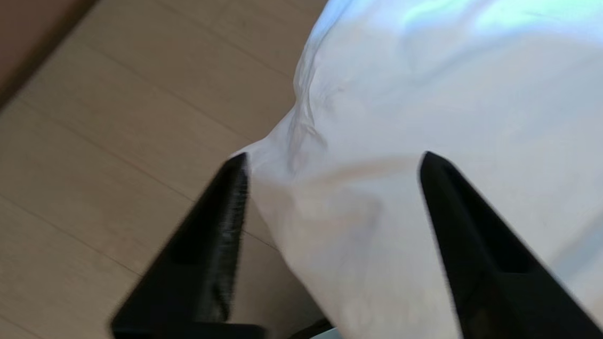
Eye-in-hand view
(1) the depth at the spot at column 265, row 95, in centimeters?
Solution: Approximately 85.3 centimeters.
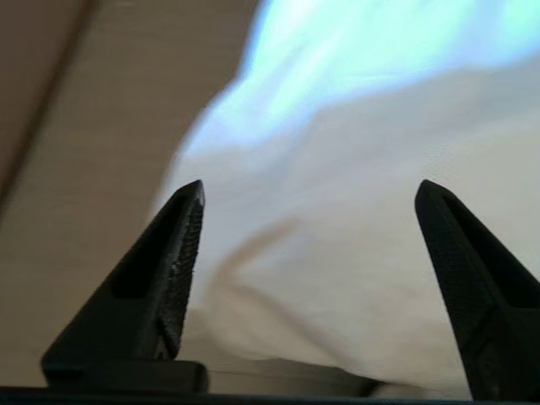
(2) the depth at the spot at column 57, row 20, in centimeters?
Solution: Approximately 103.8 centimeters.
